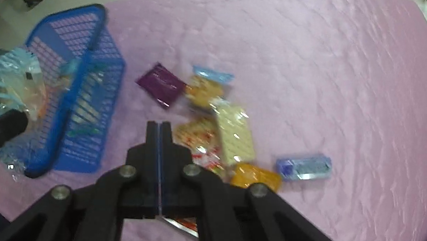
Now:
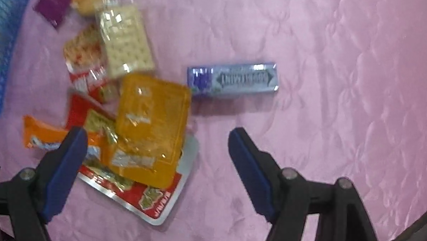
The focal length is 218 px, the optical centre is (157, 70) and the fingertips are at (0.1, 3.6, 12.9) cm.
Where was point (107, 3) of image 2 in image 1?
[221, 102]
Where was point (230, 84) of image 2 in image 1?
[304, 173]
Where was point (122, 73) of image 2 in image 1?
[234, 162]
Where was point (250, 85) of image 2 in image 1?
[315, 173]
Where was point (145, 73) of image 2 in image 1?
[249, 163]
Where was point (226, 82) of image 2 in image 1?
[301, 172]
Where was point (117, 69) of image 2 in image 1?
[231, 159]
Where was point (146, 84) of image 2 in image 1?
[250, 170]
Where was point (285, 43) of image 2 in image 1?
[337, 142]
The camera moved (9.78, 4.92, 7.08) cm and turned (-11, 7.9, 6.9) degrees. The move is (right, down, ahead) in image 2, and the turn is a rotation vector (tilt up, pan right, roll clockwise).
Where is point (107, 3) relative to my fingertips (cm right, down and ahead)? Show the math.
Match in image 1: (221, 102)
Lens distortion: small
With the camera's turn undone = (221, 102) rotated by (11, -7.9, -6.9) degrees = (190, 54)
Parallax in x = 190 - 107 = 83 px
Pixels from centre = 190 - 157 = 33 px
Depth = (focal length * move right - pixels from centre * move ahead) / parallax = (218 * 9.78 - 33 * 7.08) / 83 = (2132.04 - 233.64) / 83 = 1898.4 / 83 = 22.9 cm
Right of the camera ~ -5.6 cm
Down from the camera ~ -7.4 cm
From the fingertips = (right, down, depth) - fingertips = (-5.6, -7.4, 22.9) - (0.1, 3.6, 12.9) = (-5.7, -11.0, 10.0) cm
If I closed now, would that point be between the fingertips? no
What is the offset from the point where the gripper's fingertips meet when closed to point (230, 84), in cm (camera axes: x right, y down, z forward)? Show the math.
Match in image 1: (304, 173)
Lens distortion: too large to triangulate
Depth ~ 16.7 cm
Right of the camera ~ 5.8 cm
Down from the camera ~ 1.1 cm
From the fingertips = (right, down, depth) - fingertips = (5.8, 1.1, 16.7) - (0.1, 3.6, 12.9) = (5.7, -2.5, 3.8) cm
If I closed now, would that point be between the fingertips? no
